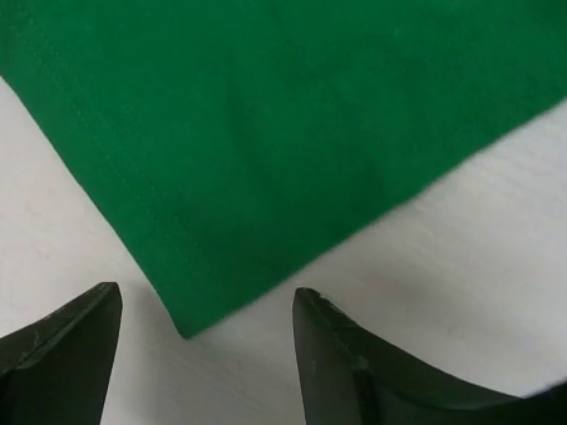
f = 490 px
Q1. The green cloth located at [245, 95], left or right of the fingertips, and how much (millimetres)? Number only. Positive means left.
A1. -12

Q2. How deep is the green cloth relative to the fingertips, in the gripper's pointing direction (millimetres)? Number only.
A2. 43

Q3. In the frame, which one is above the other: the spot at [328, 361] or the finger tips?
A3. the finger tips

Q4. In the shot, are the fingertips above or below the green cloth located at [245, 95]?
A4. below

